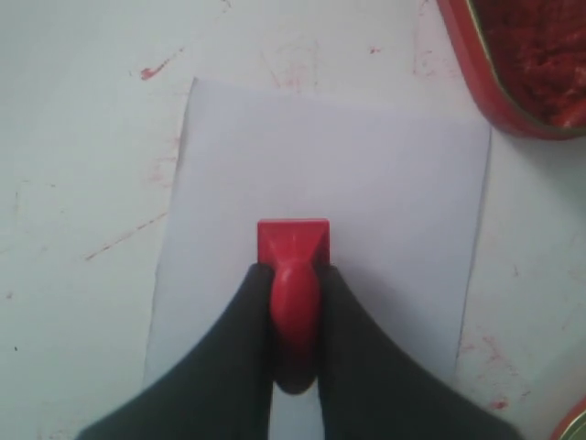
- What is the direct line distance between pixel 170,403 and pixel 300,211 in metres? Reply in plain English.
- About 0.097 m.
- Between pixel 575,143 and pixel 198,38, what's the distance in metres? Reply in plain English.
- ~0.137 m
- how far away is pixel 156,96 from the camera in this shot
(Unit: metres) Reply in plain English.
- It's roughly 0.160 m from the lens.
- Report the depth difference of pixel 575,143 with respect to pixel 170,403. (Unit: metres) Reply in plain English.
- About 0.092 m further away.
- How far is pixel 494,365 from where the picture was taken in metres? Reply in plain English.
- I'd say 0.155 m.
